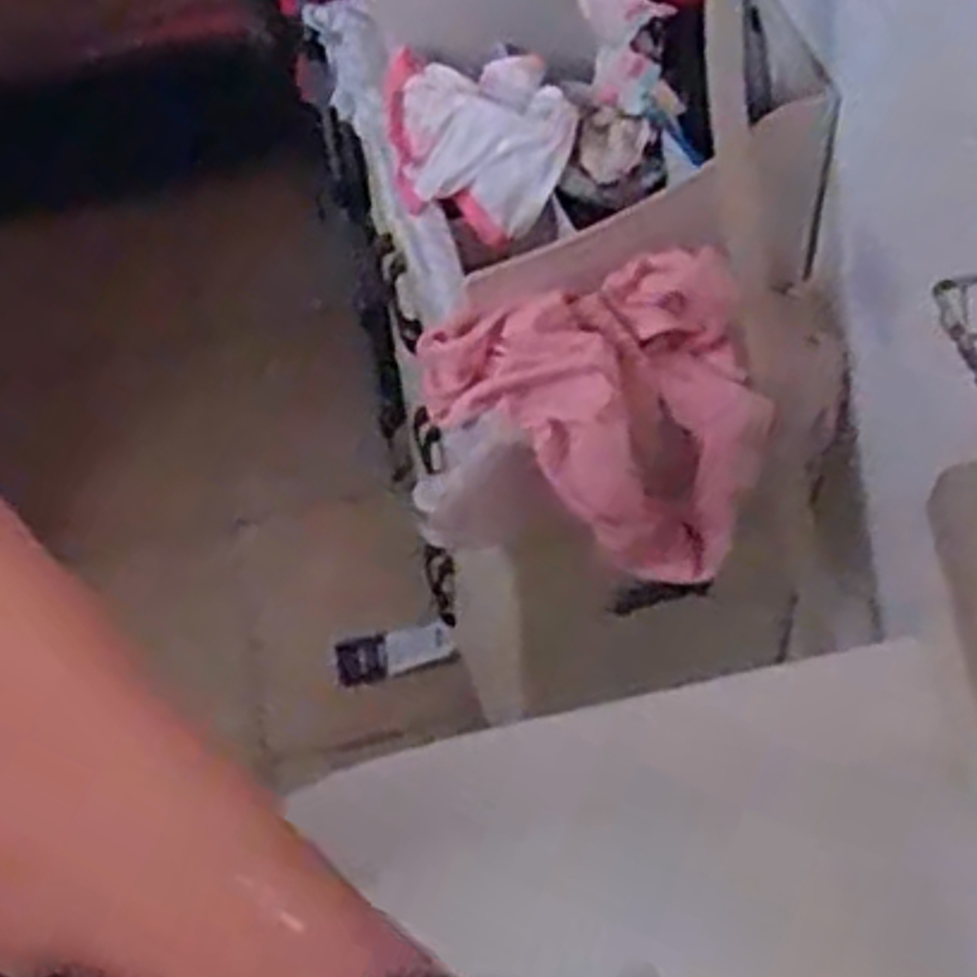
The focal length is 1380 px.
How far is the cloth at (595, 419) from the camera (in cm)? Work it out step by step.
Endpoints: (423, 410), (771, 410)
Real size ≈ 20.4 cm
Size in the image = 771 - 423 = 348 px
Depth = focal length × real size / size in the image = 1380 × 20.4 / 348 = 80.9 cm
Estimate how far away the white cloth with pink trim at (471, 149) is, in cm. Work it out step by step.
Endpoints: (498, 56), (498, 251)
Real size ≈ 12.4 cm
Size in the image = 251 - 56 = 195 px
Depth = focal length × real size / size in the image = 1380 × 12.4 / 195 = 87.8 cm
